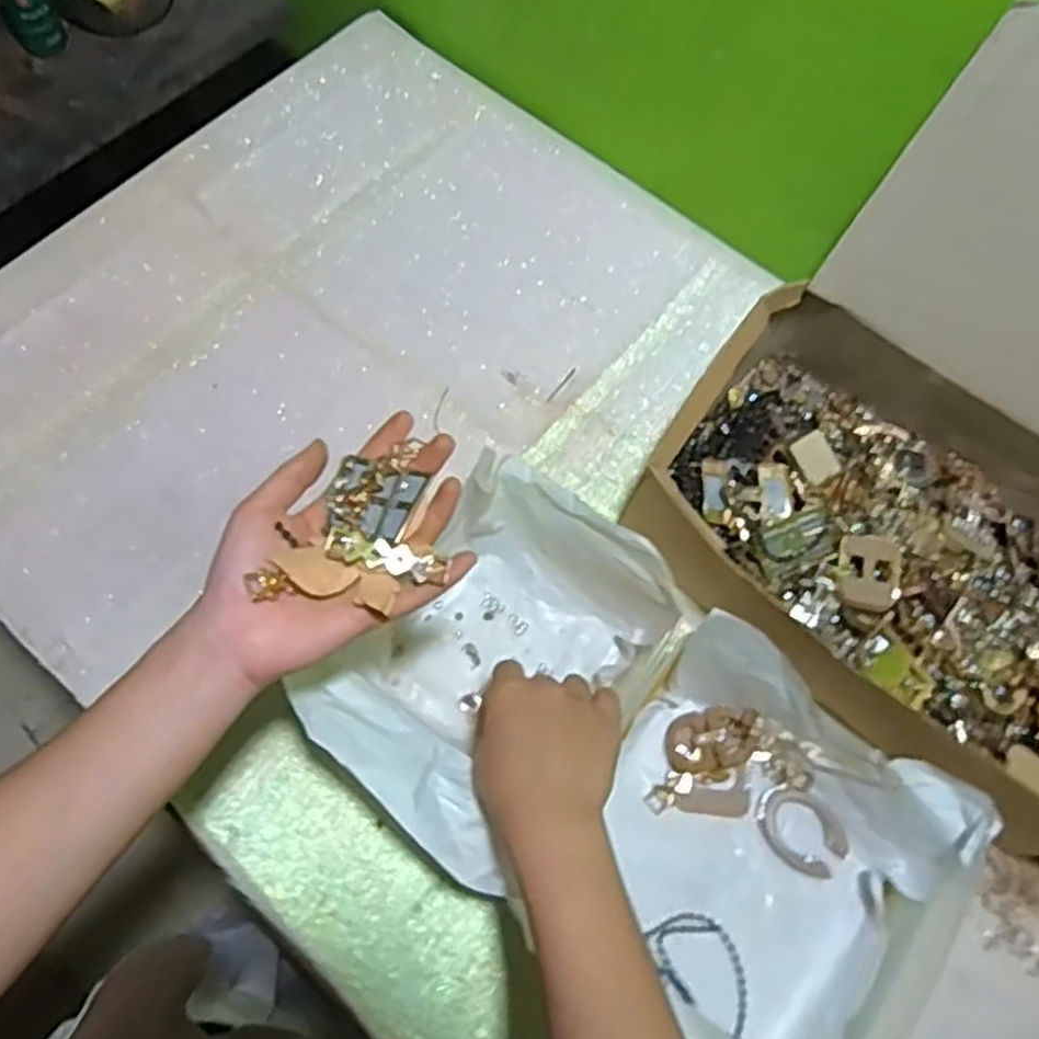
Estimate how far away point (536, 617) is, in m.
0.457
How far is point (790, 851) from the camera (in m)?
0.514
